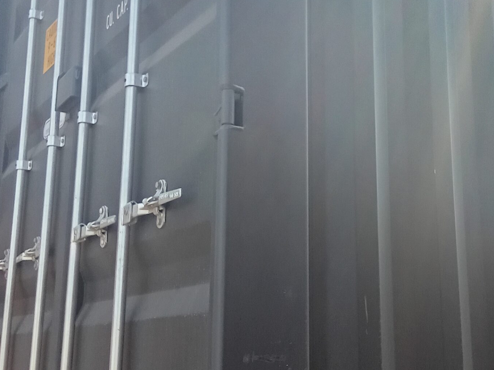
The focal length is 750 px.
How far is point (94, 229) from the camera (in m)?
2.313
